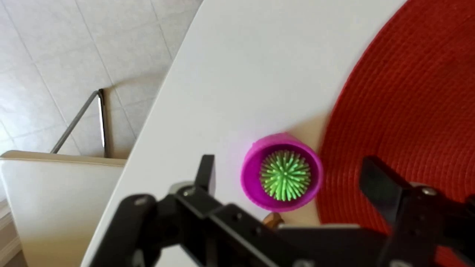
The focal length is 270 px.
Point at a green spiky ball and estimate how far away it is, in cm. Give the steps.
Pixel: (284, 178)
Endpoints: (260, 174), (310, 177)
Apparent size = sqrt((310 - 260)^2 + (177 - 174)^2) = 50 px
True size: about 3.6 cm
Depth = focal length * true size / apparent size = 270 * 3.6 / 50 = 19.4 cm
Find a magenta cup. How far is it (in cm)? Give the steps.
Pixel: (281, 141)
Endpoints: (247, 152), (314, 196)
Apparent size = sqrt((314 - 247)^2 + (196 - 152)^2) = 80 px
True size: about 5.9 cm
Depth = focal length * true size / apparent size = 270 * 5.9 / 80 = 19.9 cm
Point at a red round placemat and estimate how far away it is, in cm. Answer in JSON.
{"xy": [403, 118], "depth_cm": 20.6}
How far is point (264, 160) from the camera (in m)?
0.206
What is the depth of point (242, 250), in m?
0.079
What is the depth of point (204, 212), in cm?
9.6
